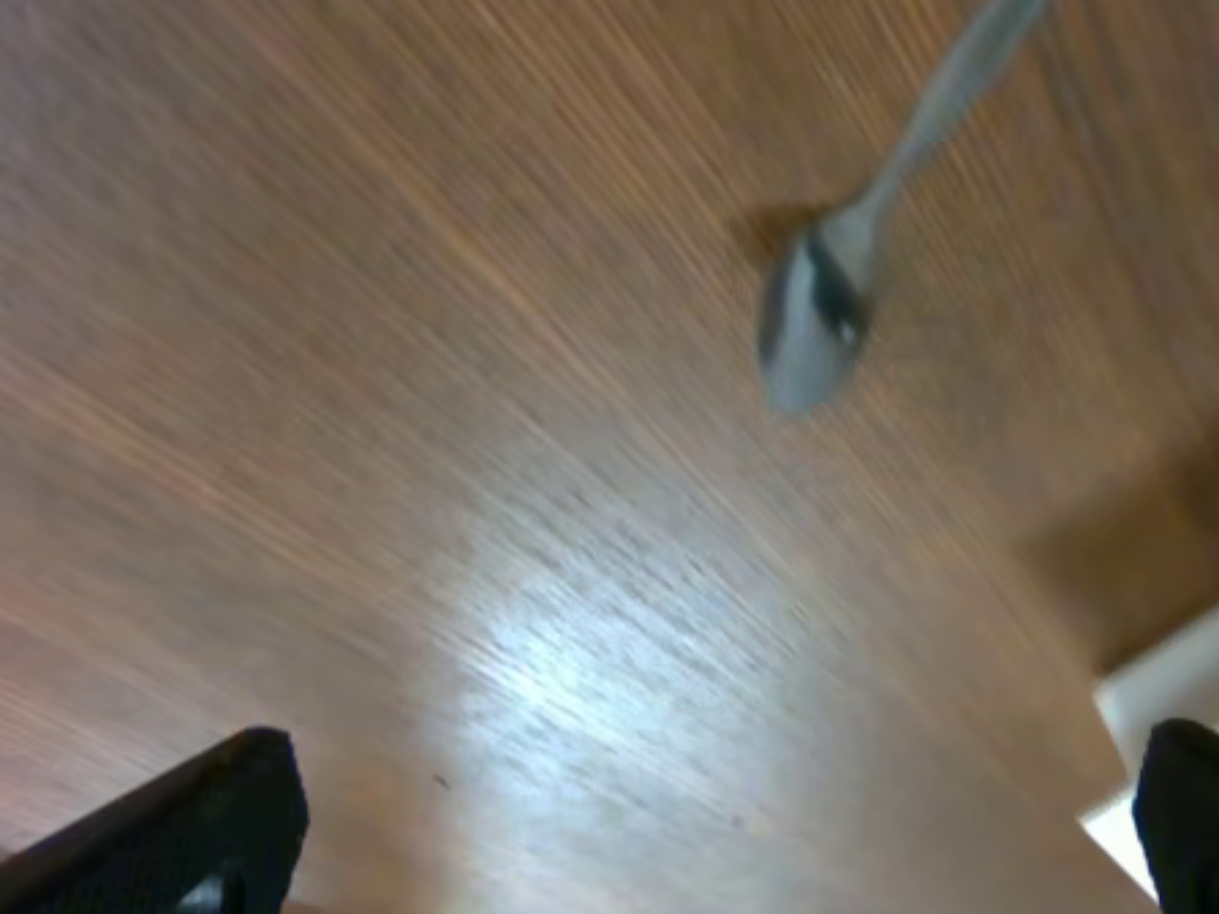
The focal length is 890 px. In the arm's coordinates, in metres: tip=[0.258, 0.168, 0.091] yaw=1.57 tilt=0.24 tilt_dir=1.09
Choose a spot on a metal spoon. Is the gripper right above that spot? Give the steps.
Metal spoon: pixel (817, 311)
Going straight down, the gripper lands at: (614, 354)
Offset right in the image: about 0.039 m
Offset up in the image: about 0.012 m
Image right, in the arm's axes = (cos(yaw), sin(yaw)) = (cos(1.57), sin(1.57)) = (0.001, 1.000)
Image up, in the arm's axes = (-sin(yaw), cos(yaw)) = (-1.000, 0.001)
Move = offset right * image right + offset up * image up = 0.039 * (0.001, 1.000) + 0.012 * (-1.000, 0.001) = (-0.012, 0.039) m
New position = tip + move = (0.258, 0.168) + (-0.012, 0.039) = (0.246, 0.207) m
Length of the move = sqrt((-0.012)^2 + 0.039^2) = 0.041 m
Lined up (within 0.02 m)? 0.041 >= 0.02, so no
